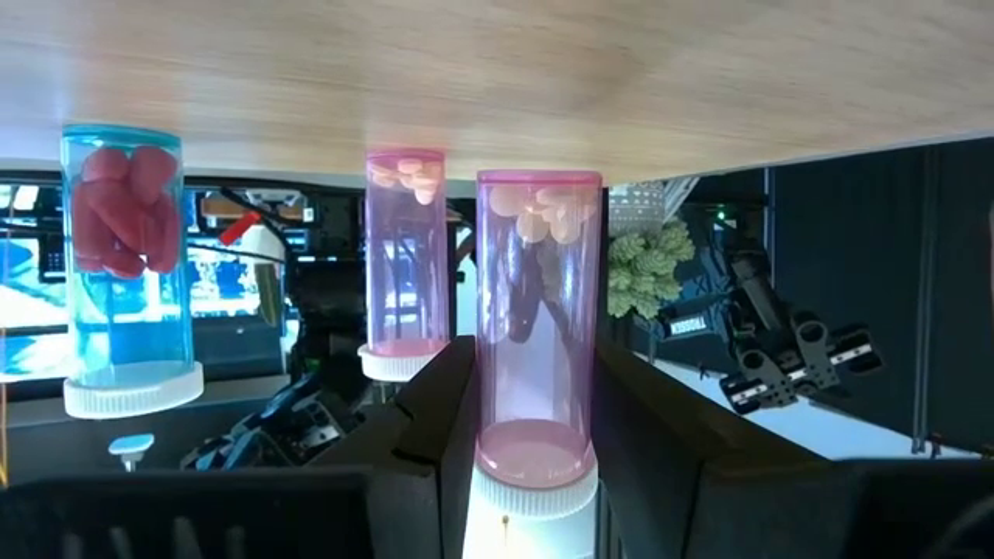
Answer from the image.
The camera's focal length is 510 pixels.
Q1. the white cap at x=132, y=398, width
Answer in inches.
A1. 0.5 inches

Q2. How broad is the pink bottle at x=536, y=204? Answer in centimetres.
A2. 2.1 centimetres

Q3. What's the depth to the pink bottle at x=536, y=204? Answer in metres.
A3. 0.086 metres

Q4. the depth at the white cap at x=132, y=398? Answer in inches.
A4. 4.3 inches

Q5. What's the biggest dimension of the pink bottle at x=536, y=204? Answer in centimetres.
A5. 6.1 centimetres

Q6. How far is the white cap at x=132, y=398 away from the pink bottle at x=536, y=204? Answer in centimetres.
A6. 9.6 centimetres

